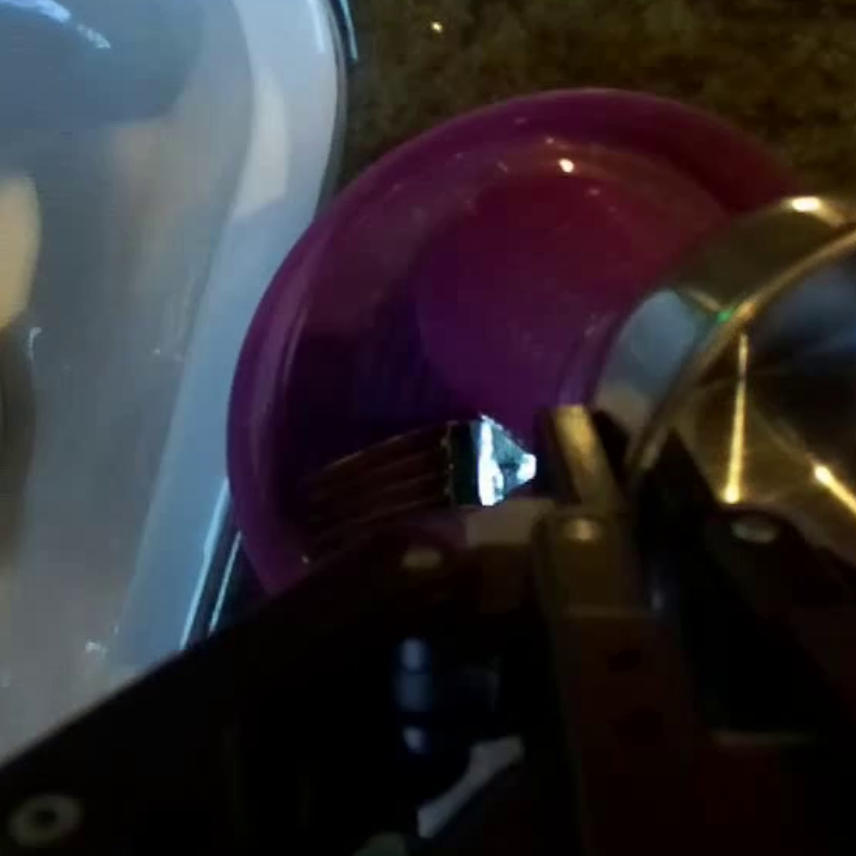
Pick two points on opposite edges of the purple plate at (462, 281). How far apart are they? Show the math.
Real size ~ 15.5 cm
Opposite edges: (231, 482), (696, 110)
Apparent size = sqrt((696 - 231)**2 + (482 - 110)**2) = 595 px
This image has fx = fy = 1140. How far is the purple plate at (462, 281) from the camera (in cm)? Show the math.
Distance from the camera = focal length * real size / apparent size = 1140 * 15.5 / 595 = 29.7 cm
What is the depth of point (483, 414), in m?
0.326
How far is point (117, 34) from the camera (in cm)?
45.4
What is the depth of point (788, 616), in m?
0.106
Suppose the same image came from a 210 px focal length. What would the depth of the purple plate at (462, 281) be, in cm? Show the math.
Distance from the camera = focal length * real size / apparent size = 210 * 15.5 / 595 = 5.5 cm
